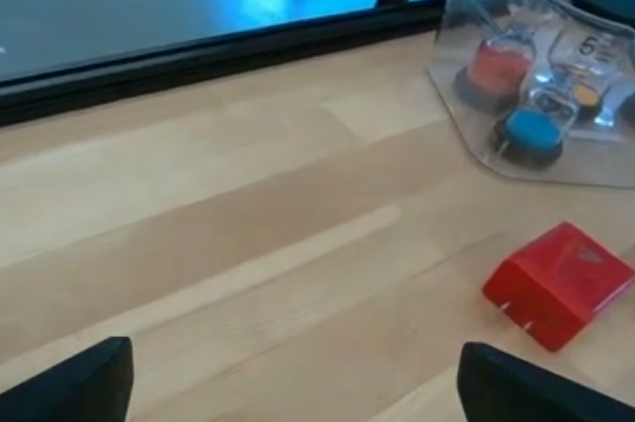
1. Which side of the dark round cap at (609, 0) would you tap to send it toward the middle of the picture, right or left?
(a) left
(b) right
b
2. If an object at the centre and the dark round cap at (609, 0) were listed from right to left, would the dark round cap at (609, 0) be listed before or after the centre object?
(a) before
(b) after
a
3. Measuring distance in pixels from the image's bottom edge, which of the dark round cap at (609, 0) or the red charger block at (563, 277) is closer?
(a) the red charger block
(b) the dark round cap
a
